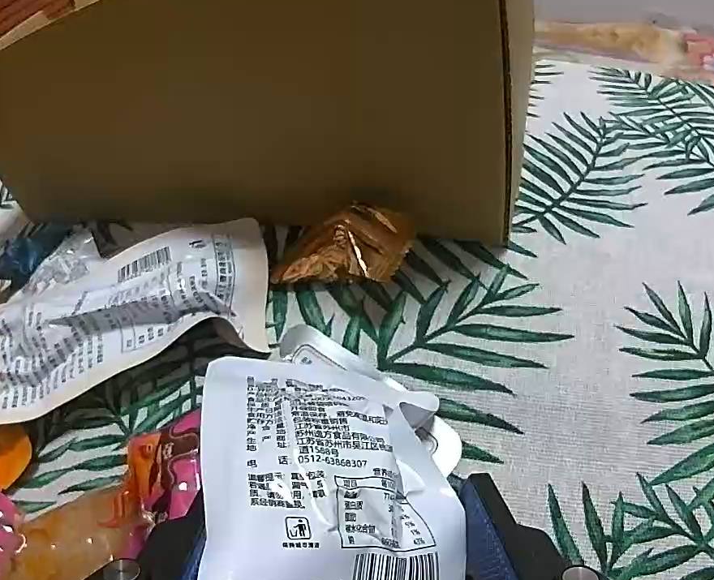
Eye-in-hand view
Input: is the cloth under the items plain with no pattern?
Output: No, it has green leaves.
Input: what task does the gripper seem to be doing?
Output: Picking up a white packet, maybe to box it.
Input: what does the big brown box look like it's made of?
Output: It looks like it's made of cardboard.
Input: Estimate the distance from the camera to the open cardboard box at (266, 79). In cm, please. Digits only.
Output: 15.9
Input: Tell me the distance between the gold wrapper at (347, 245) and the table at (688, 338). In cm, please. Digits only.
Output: 12.5
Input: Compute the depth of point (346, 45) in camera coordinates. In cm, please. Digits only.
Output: 14.1
